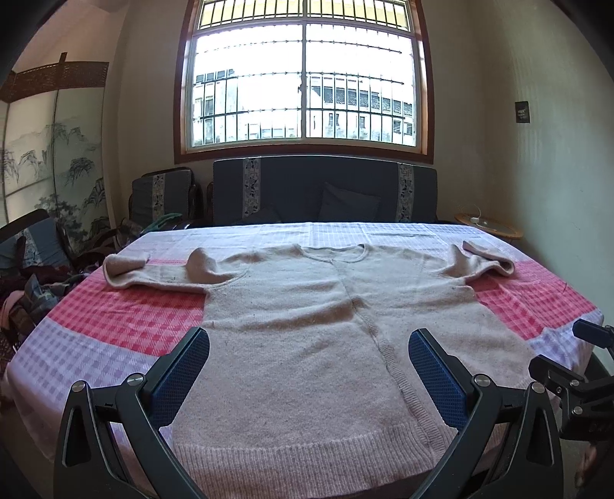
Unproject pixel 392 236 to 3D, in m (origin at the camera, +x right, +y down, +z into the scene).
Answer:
(0.247, -0.069, 0.652)

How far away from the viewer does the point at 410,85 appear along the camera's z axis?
1490 mm

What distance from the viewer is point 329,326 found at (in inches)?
11.85

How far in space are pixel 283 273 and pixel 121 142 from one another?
2.066 m

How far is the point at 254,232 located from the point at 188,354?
61.5cm

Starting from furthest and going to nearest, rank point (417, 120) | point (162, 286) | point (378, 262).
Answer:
1. point (417, 120)
2. point (378, 262)
3. point (162, 286)

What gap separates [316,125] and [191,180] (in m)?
1.046

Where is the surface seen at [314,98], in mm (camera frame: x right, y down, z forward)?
(51, -1285, 1561)

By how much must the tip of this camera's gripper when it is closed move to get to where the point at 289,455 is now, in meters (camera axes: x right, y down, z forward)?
(-0.014, 0.123, 0.011)

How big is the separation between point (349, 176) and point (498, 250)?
3.410 feet

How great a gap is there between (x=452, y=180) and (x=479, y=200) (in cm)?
36.0

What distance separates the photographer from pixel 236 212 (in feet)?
4.847

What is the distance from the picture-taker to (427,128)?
4.788 feet

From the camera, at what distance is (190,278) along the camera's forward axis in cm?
41.2

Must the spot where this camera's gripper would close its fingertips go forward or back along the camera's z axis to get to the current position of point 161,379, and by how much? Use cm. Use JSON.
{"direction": "back", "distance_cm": 6.7}

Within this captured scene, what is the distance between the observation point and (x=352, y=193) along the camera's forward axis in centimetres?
138.5

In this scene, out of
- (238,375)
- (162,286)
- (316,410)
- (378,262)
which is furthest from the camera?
(378,262)

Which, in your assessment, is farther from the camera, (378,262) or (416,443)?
(378,262)

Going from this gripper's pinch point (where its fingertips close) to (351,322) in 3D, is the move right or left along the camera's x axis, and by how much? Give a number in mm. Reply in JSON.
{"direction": "right", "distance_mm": 59}

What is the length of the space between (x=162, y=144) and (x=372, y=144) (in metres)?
1.644

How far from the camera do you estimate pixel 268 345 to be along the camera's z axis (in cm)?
26.8

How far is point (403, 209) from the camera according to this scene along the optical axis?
1460 mm

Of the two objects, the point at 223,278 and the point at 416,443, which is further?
the point at 223,278

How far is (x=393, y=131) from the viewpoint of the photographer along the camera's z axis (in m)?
1.682

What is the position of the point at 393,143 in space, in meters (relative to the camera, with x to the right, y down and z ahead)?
(0.691, -0.940, 1.642)

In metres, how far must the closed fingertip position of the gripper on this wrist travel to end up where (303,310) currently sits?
0.197

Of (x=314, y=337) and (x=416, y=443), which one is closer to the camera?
(x=416, y=443)
